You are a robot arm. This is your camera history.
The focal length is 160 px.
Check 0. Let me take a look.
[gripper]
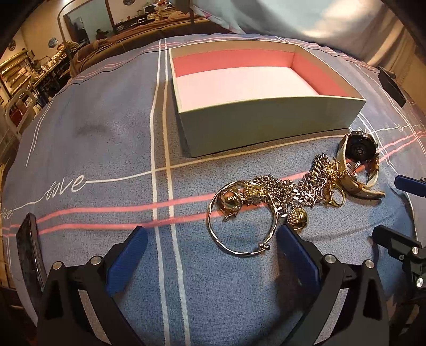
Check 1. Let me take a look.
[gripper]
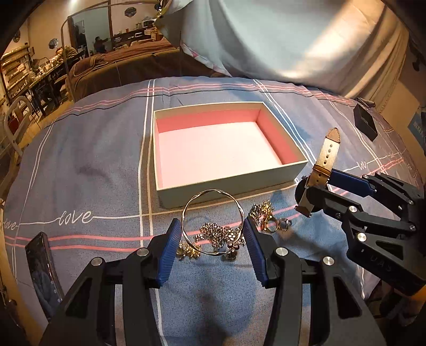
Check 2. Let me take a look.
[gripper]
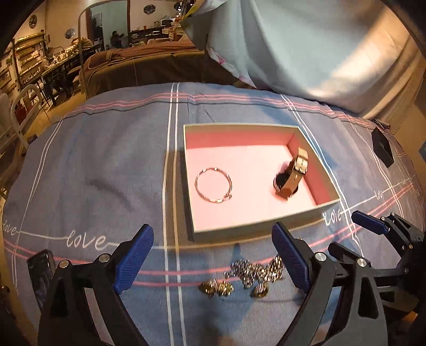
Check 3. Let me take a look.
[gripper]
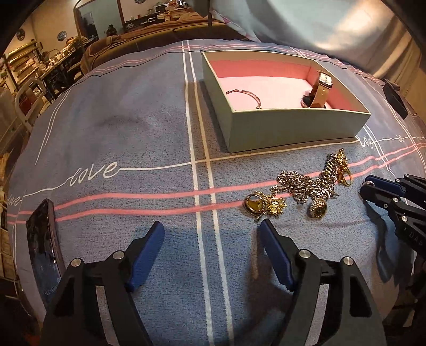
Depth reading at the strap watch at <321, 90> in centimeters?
15
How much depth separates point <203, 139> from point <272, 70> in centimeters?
5
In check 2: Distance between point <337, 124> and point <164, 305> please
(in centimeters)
59
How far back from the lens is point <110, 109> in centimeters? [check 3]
19
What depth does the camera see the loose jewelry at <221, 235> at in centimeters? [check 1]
19
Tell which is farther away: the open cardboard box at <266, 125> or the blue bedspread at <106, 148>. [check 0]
blue bedspread
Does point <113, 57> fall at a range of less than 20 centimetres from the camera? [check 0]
no
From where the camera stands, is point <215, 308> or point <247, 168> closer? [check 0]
point <215, 308>
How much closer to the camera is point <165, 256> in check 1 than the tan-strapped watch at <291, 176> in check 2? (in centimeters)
12
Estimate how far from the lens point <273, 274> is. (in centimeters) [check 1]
6
